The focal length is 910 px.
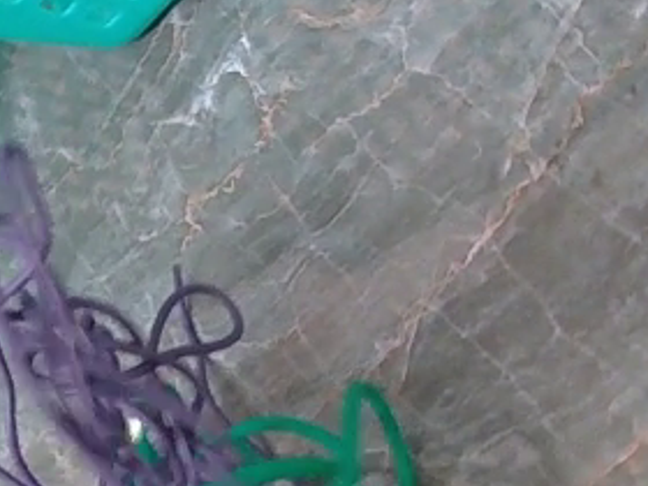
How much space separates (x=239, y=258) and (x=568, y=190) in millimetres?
82

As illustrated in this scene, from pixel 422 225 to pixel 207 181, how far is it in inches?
2.65

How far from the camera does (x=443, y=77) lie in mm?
185

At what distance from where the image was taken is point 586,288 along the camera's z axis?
15.4cm

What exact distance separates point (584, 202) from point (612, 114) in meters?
0.02

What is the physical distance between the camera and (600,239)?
0.507 ft

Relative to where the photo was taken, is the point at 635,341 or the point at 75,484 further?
the point at 75,484

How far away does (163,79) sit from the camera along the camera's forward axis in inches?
9.69

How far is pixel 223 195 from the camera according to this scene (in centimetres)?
22.1

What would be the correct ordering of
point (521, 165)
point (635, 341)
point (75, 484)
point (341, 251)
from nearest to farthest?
point (635, 341) → point (521, 165) → point (341, 251) → point (75, 484)

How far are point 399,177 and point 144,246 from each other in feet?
0.26

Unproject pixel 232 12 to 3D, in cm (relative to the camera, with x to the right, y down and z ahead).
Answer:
(-2.3, -5.7, 23.3)

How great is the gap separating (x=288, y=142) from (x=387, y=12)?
0.04m

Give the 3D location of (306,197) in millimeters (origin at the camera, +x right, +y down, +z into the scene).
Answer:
(-4, -10, 202)

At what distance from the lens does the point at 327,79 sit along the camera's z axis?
0.678 feet

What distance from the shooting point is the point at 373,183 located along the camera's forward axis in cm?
19.1

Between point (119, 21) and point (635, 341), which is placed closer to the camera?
point (635, 341)

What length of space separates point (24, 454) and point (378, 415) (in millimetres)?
124

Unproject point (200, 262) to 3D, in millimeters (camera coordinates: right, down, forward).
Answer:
(-30, 5, 221)

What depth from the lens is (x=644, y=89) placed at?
0.512 ft

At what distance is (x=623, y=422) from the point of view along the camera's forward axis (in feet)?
0.47

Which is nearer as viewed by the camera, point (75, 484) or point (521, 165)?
point (521, 165)

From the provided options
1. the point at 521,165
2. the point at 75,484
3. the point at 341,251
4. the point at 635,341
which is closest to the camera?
the point at 635,341
